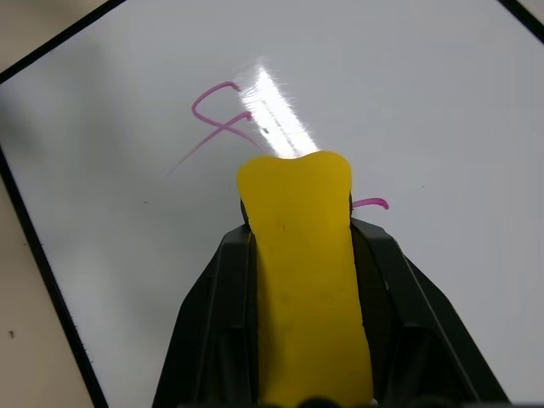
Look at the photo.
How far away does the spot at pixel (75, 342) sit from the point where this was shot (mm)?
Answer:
~137 millimetres.
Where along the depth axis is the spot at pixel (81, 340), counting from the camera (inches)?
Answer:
~5 inches.
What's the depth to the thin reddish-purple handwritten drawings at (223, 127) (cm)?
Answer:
~14 centimetres.
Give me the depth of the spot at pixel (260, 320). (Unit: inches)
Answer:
~3 inches.
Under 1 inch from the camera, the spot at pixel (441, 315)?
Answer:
No.
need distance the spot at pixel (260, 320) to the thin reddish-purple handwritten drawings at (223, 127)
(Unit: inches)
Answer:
~4 inches.
